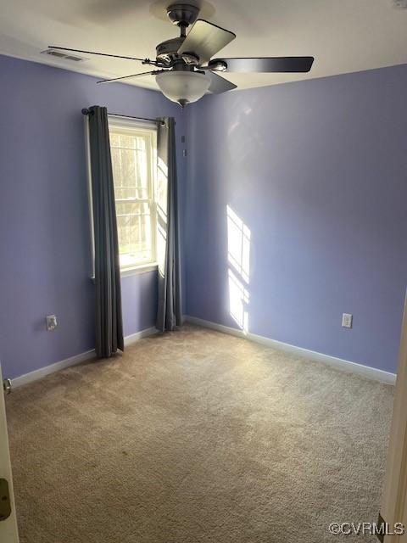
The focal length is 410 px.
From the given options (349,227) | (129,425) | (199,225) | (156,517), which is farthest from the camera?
(199,225)

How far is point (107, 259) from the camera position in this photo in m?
3.59

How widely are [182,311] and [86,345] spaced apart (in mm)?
1303

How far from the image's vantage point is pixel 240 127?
3947 mm

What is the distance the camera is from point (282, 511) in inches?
81.8

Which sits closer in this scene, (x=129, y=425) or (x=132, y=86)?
(x=129, y=425)

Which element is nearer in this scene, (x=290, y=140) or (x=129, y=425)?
(x=129, y=425)

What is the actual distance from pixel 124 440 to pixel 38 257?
1.58m

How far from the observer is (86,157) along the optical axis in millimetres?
3486

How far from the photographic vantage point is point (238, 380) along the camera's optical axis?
340cm

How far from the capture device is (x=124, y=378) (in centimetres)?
340

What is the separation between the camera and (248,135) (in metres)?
3.90

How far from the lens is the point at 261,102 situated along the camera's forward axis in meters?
3.76

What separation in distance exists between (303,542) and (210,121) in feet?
11.8

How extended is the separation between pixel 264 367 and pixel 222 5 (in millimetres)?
2729

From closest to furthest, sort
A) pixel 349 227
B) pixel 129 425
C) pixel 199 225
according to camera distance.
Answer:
pixel 129 425, pixel 349 227, pixel 199 225

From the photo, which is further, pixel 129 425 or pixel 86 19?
pixel 129 425

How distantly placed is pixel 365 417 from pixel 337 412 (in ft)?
0.60

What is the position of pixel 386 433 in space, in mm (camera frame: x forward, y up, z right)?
(2715, -1064, 1204)

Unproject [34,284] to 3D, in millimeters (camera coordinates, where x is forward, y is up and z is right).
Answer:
(3287, -105, -1350)

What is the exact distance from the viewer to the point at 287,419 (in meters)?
2.86

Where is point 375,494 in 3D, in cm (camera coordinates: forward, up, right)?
(219, -118, 91)

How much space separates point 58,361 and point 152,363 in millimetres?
806
